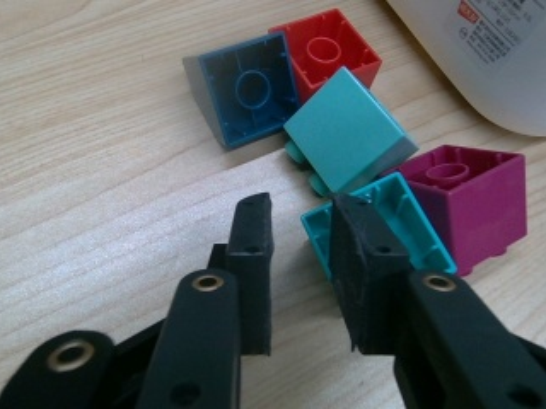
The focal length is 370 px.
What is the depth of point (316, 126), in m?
0.125
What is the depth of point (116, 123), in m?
0.142
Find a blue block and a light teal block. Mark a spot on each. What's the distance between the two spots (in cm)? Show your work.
Blue block: at (248, 91), depth: about 13.0 cm
Light teal block: at (347, 128), depth: about 12.0 cm
Gap across the image: about 3.6 cm
Depth gap = 13.0 - 12.0 = 1.0 cm
Straight-line distance = sqrt(gap across the image^2 + depth gap^2) = sqrt(3.6^2 + 1.0^2) = 3.7 cm
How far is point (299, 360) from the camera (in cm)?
11.2
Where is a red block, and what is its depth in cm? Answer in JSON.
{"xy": [325, 55], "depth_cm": 14.3}
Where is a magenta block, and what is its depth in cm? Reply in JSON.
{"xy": [470, 200], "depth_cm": 10.8}
